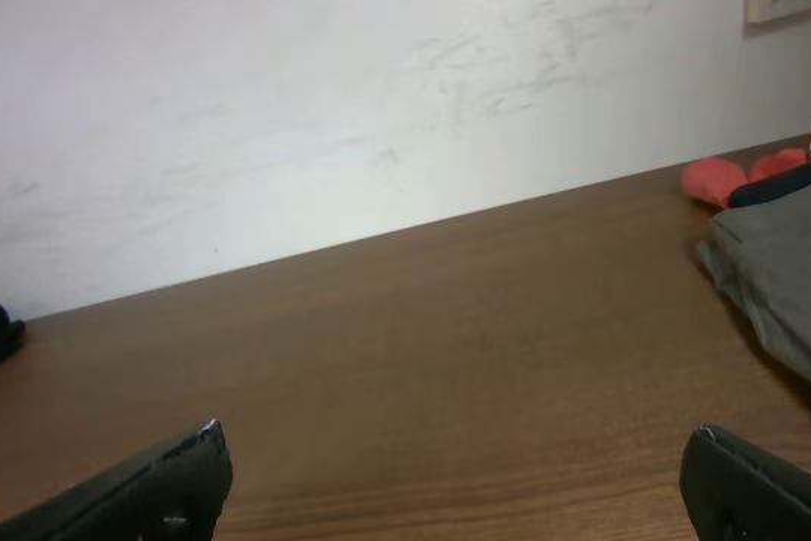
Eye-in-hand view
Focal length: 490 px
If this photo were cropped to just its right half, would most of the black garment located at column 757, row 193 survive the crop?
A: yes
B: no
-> A
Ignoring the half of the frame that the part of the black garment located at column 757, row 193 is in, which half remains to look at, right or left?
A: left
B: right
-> A
